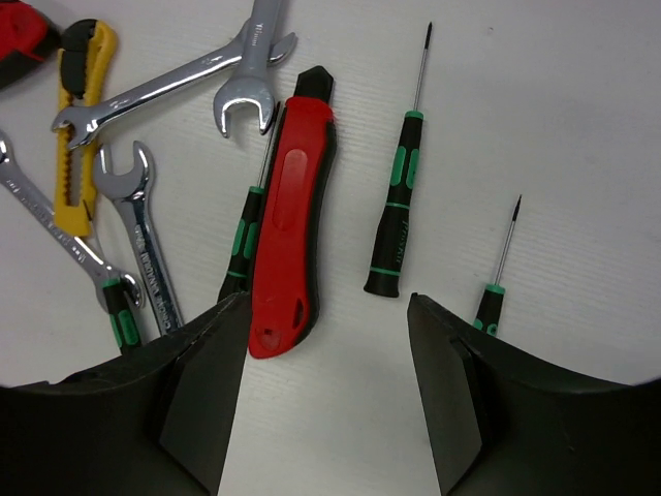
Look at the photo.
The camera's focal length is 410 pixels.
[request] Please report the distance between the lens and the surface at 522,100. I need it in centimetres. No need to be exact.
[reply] Approx. 21 centimeters
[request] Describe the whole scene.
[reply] Hand tools are scattered on a pale, plain surface. There are silver wrenches, black-and-green screwdrivers, and red and yellow utility cutters, with the left side more crowded than the right. Two dark gripper fingers reach in from the bottom of the view.
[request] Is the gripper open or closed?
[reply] The gripper is open.
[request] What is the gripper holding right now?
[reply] Nothing
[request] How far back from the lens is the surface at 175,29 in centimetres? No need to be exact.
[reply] Approx. 24 centimeters
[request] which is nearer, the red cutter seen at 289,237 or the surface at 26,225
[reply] The red cutter seen at 289,237
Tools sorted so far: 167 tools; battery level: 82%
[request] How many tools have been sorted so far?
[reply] So far, 167 tools have been sorted.
